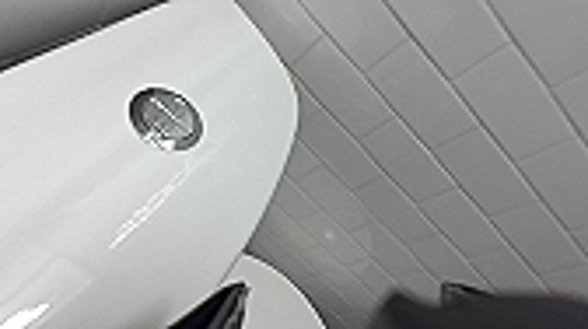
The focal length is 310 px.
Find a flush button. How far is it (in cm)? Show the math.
Location: (166, 117)
Edges: (131, 119), (201, 119)
Size in the image = 201 - 131 = 70 px
Physical size: about 5.6 cm
Depth = focal length * physical size / size in the image = 310 * 5.6 / 70 = 24.8 cm
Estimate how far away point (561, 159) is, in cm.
40.5
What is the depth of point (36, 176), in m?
0.18
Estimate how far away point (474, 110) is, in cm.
40.6
